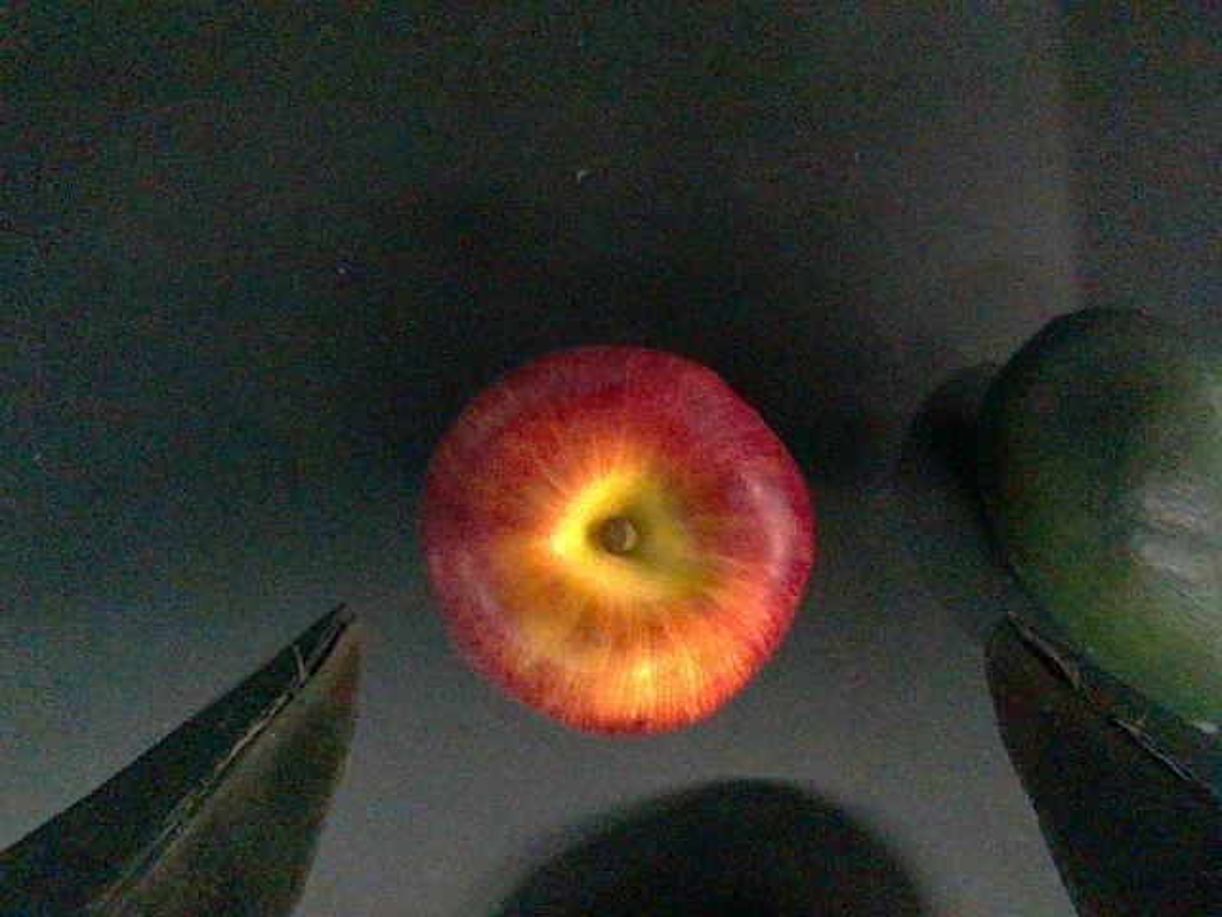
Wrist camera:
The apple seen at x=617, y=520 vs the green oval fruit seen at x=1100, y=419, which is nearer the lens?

the apple

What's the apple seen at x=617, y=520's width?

7.4 cm

